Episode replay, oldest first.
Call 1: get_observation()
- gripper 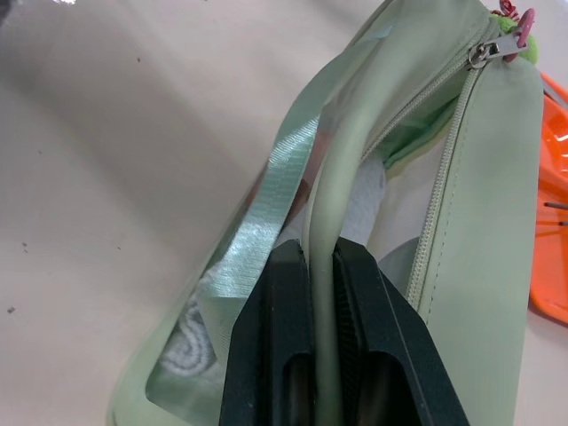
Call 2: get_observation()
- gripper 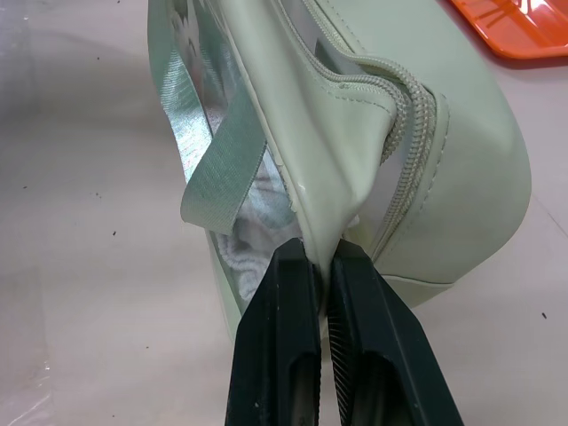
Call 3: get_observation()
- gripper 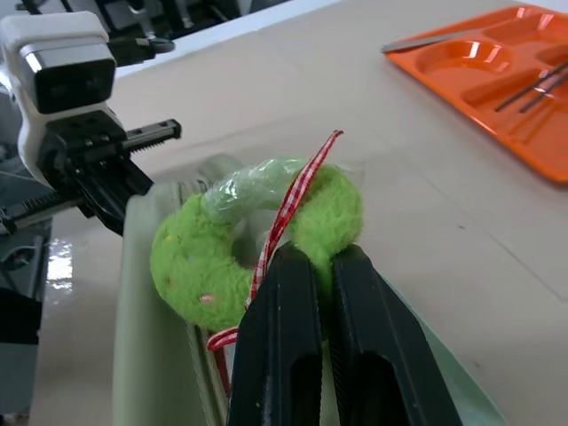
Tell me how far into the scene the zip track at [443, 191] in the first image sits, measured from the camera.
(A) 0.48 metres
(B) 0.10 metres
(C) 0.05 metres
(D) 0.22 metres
B
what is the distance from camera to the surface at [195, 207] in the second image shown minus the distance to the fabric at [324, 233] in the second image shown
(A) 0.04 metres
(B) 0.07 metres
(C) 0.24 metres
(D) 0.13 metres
B
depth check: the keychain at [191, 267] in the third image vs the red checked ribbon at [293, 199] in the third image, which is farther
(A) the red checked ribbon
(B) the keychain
B
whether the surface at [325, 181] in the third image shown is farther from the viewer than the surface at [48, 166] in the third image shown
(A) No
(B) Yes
A
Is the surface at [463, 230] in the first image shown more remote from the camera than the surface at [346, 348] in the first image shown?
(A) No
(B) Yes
B
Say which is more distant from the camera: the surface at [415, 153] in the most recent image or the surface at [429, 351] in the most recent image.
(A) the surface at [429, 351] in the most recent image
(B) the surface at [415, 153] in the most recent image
B
